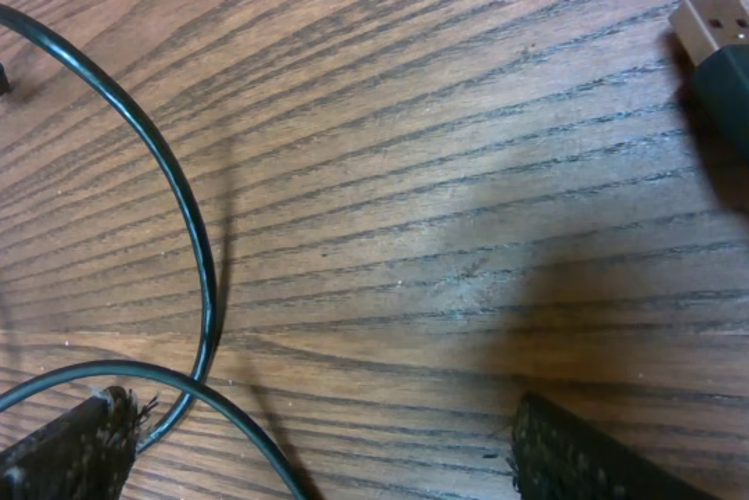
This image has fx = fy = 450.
The range from the camera to the plug located at (734, 57) is 76 millimetres.
The lateral offset of the plug located at (734, 57) from the gripper fingertips is 68 millimetres right.
Looking through the wrist camera, the vertical separation between the gripper's forward line and the plug located at (734, 57) is 69 millimetres up.
